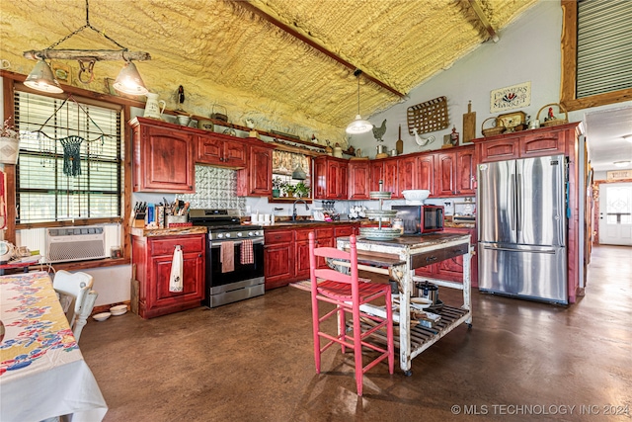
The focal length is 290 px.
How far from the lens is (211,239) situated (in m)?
3.68

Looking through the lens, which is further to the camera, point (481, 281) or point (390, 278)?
point (481, 281)

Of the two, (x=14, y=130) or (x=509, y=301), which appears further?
(x=509, y=301)

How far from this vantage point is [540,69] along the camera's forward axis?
460 centimetres

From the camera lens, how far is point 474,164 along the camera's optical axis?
4973mm

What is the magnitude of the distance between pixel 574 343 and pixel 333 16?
15.5 feet

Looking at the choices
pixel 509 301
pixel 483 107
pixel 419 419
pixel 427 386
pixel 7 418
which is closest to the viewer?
pixel 7 418

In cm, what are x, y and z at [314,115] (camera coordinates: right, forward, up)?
(-3, 627, 207)

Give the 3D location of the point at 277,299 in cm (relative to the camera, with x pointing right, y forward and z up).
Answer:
(-52, 401, -123)

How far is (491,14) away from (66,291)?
21.1ft

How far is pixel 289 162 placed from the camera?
5.68 metres

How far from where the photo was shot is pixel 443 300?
12.7 feet

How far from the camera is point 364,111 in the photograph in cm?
667

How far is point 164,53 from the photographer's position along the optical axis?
3.81 meters

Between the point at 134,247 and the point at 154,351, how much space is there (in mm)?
1581

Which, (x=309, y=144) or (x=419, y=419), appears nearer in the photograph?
(x=419, y=419)

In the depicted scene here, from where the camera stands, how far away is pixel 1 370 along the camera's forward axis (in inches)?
29.8

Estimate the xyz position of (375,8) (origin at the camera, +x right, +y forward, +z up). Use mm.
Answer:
(847, 4121, 2871)

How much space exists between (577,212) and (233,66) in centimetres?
531

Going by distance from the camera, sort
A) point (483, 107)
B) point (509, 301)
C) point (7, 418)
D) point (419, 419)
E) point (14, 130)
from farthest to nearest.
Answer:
point (483, 107)
point (509, 301)
point (14, 130)
point (419, 419)
point (7, 418)

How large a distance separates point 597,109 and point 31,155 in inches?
286

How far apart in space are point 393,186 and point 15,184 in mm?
5666

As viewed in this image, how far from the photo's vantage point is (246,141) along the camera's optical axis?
4586 millimetres
